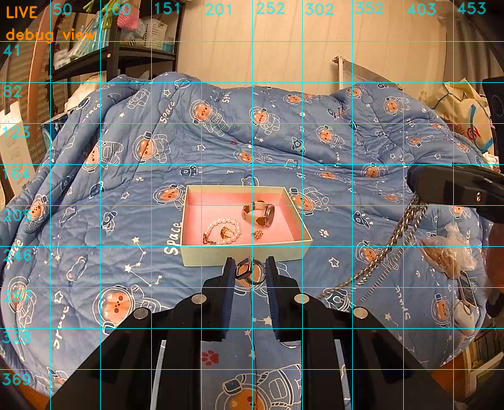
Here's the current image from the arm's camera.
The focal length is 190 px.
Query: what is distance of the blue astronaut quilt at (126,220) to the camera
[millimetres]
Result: 310 millimeters
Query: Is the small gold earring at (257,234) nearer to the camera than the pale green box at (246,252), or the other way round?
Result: the pale green box
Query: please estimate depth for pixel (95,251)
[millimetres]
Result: 246 millimeters
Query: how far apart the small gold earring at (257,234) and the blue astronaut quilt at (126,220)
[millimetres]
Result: 251 millimeters
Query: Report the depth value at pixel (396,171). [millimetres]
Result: 532 millimeters
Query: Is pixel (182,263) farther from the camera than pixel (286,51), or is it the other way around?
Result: pixel (286,51)
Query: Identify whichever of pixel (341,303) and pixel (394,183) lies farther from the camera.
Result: pixel (394,183)
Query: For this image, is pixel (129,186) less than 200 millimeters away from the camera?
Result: no
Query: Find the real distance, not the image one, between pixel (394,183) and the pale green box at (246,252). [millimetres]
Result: 570 millimeters
